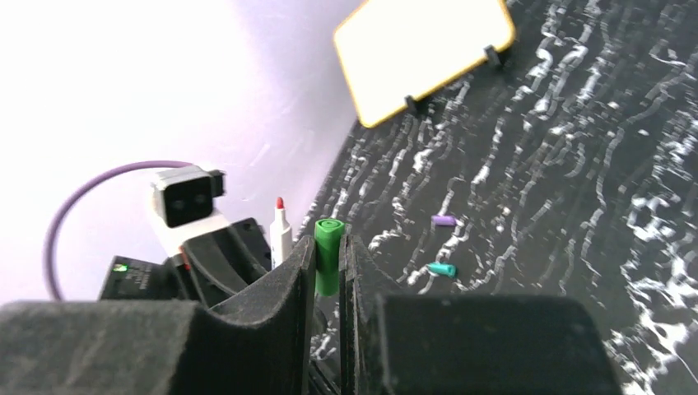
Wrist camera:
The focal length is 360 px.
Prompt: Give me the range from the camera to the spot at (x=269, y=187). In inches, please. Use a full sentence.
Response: Seen from the camera, the spot at (x=269, y=187) lies at a depth of 30 in.

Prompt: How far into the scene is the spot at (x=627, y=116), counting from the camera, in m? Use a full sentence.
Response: From the viewpoint of this photo, the spot at (x=627, y=116) is 0.35 m away.

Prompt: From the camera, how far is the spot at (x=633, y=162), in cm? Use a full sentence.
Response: The camera is separated from the spot at (x=633, y=162) by 33 cm.

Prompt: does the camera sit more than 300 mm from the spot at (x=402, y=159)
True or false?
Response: True.

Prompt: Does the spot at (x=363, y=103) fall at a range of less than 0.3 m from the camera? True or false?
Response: False.

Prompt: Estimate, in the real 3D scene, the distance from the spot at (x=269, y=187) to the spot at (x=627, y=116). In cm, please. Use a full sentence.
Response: As the crow flies, the spot at (x=269, y=187) to the spot at (x=627, y=116) is 60 cm.

